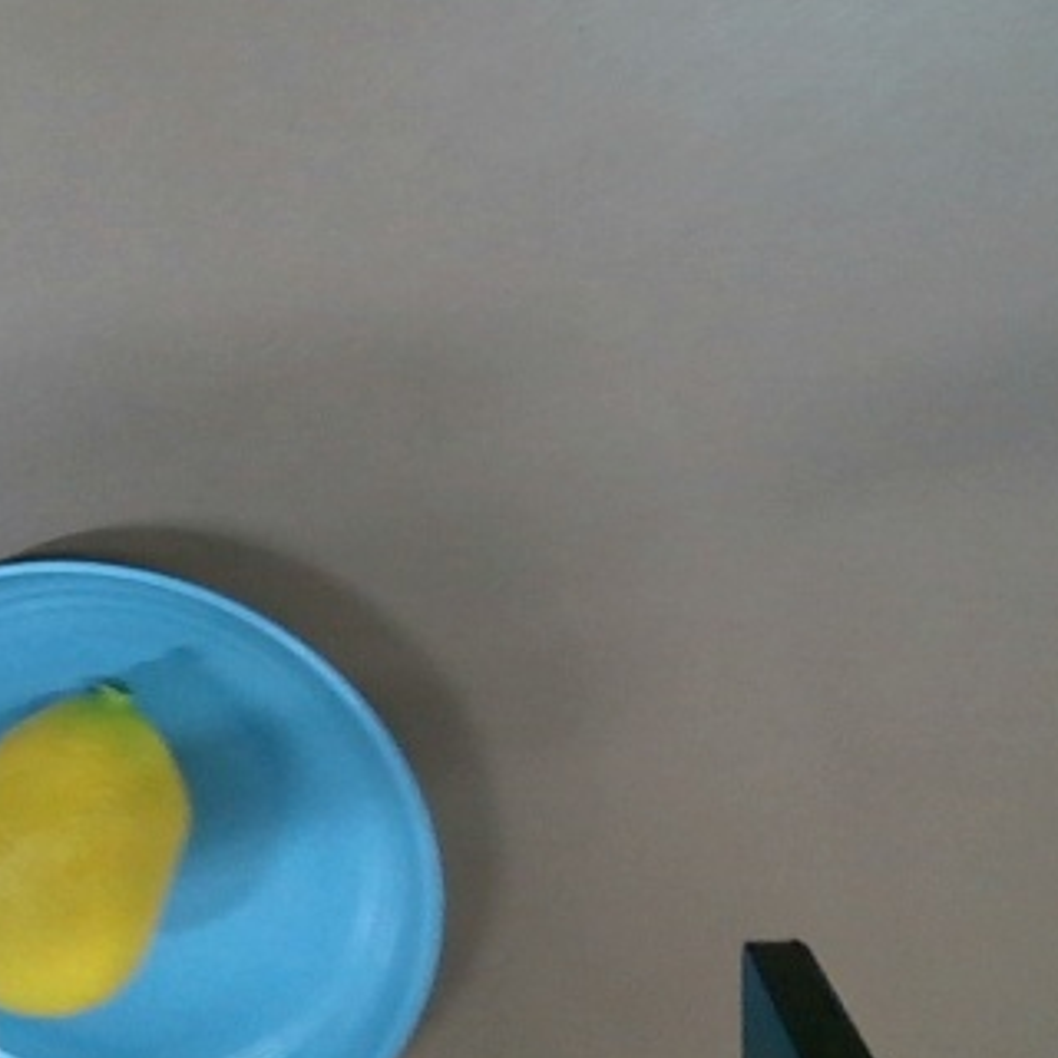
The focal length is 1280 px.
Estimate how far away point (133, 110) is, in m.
0.32
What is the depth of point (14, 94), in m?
0.32
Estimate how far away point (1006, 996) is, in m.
0.38
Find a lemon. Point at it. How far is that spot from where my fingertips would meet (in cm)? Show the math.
Where the fingertips would meet: at (370, 963), depth ≈ 16.4 cm
Lemon: at (67, 831), depth ≈ 31.2 cm
Ahead = object depth − fingertip depth = 31.2 − 16.4 = 14.8 cm
Right of the fingertips ≈ -8.4 cm
Down from the fingertips ≈ 2.2 cm
Distance = √(ahead² + right² + down²) = √(14.8² + (-8.4)² + 2.2²) = 17.2 cm
